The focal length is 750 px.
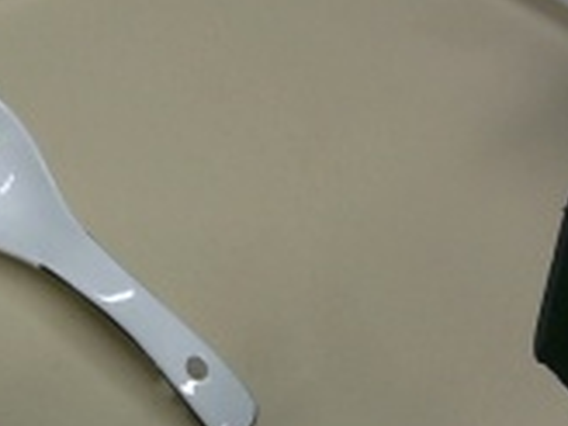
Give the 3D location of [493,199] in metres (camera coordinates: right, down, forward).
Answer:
(0.075, -0.005, 0.303)

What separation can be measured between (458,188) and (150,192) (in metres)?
0.12

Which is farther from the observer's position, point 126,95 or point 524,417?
point 126,95

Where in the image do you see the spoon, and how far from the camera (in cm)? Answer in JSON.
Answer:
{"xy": [57, 240], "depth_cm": 21.1}

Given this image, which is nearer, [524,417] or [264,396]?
[264,396]

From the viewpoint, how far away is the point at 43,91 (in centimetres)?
25.8

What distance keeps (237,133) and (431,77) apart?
108 mm

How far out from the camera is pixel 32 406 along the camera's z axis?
18.2 centimetres

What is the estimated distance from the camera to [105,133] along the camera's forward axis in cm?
25.5

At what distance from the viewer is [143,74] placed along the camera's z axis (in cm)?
28.2

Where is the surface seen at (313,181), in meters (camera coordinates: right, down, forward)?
(0.009, -0.011, 0.276)

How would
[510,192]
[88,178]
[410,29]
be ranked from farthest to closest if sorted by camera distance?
[410,29], [510,192], [88,178]

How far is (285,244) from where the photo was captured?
25.1 cm

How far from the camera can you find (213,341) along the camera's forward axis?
0.21 m

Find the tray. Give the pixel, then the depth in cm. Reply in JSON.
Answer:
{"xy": [445, 171], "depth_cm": 30.5}

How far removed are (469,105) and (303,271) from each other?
0.441ft

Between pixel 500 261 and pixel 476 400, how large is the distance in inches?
2.38

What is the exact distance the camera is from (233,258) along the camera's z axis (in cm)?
23.9

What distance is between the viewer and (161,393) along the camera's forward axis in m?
0.20
